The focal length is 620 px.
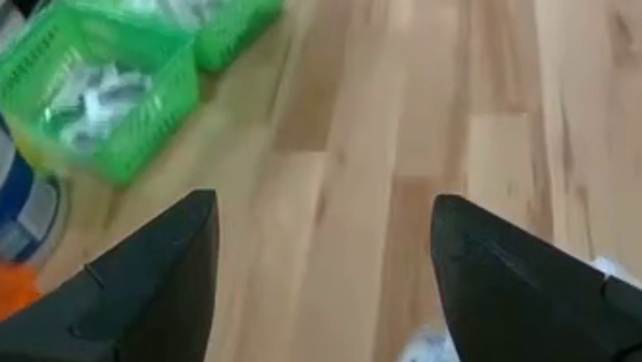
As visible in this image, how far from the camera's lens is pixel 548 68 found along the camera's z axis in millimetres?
405

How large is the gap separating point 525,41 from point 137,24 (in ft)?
0.894

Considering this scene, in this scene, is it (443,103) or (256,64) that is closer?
(443,103)

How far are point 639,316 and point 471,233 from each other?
0.088ft

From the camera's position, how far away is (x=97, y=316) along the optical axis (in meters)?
0.064

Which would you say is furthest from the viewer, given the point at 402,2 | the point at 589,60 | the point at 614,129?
the point at 402,2

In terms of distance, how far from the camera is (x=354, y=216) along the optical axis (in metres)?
0.370

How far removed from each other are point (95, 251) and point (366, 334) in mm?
181

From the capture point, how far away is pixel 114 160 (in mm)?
395

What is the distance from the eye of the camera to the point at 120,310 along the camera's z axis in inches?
2.55

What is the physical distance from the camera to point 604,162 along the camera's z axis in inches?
14.06

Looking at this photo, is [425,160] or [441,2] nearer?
[425,160]

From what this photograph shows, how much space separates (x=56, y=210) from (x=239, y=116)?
0.450 feet

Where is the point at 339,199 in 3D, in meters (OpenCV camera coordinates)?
(0.010, 0.010, 0.378)

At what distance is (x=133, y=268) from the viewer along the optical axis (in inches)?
2.94

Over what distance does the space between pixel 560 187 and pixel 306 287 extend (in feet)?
0.493

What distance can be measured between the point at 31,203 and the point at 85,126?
8.6cm

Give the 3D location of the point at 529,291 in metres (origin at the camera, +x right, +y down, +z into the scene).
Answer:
(0.025, 0.013, 0.078)

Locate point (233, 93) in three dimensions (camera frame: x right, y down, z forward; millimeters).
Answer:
(-65, -65, 453)

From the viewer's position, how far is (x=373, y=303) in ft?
1.103

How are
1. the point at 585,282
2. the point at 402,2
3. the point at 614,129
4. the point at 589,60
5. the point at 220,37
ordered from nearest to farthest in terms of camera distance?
the point at 585,282
the point at 614,129
the point at 589,60
the point at 220,37
the point at 402,2

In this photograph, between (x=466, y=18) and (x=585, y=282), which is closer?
(x=585, y=282)

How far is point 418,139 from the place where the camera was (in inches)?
15.47
